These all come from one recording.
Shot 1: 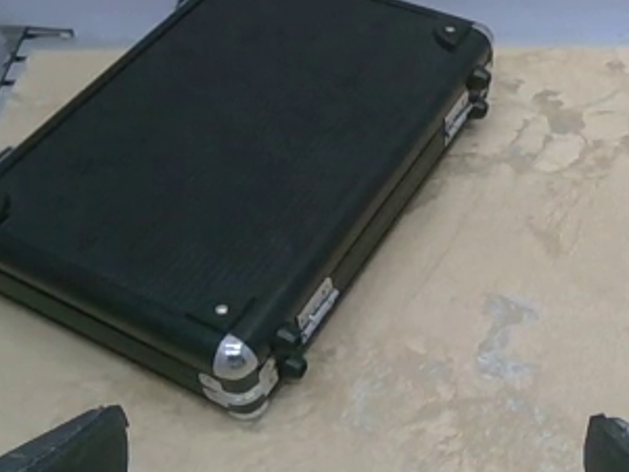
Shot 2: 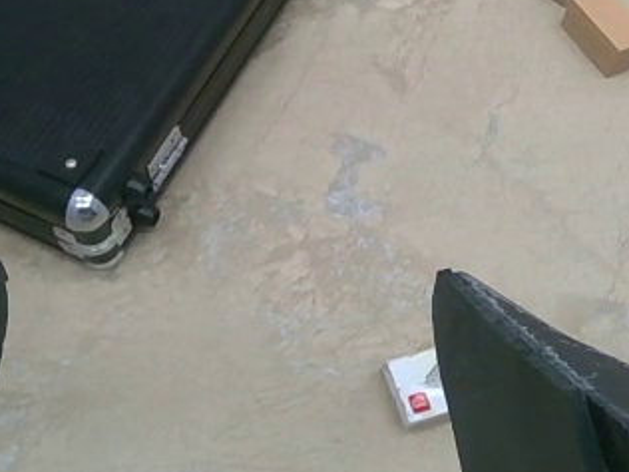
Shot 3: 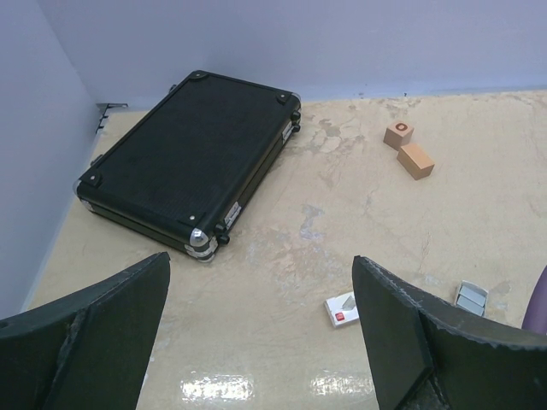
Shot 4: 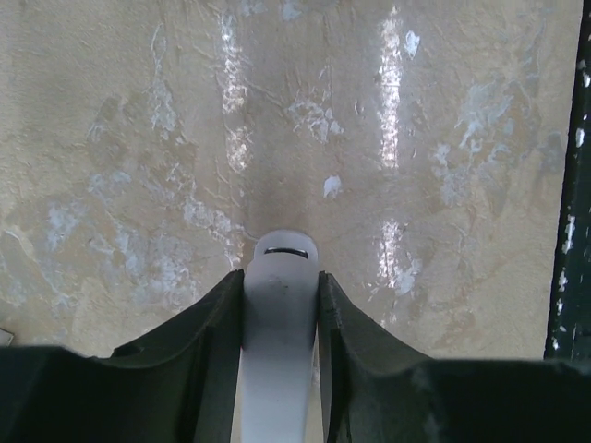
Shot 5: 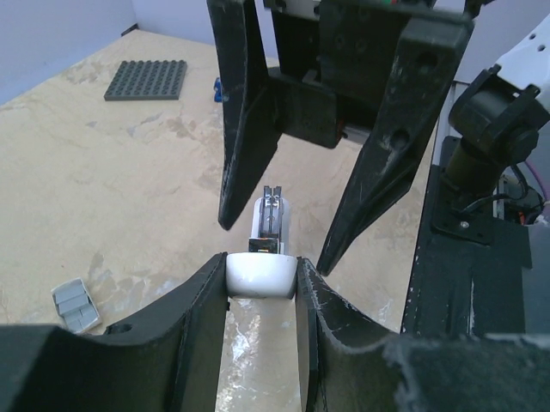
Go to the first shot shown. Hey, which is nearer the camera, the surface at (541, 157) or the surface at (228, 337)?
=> surface at (228, 337)
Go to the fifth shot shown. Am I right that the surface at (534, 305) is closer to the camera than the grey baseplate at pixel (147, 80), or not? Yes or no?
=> yes
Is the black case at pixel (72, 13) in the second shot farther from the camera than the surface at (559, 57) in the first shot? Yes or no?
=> no
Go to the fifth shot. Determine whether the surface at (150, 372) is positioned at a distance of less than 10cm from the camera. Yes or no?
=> yes
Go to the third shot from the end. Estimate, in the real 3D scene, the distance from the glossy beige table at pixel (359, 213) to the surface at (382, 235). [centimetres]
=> 4.3
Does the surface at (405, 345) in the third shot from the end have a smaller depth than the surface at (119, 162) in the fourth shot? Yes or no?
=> yes
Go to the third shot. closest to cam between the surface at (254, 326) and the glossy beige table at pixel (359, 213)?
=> surface at (254, 326)
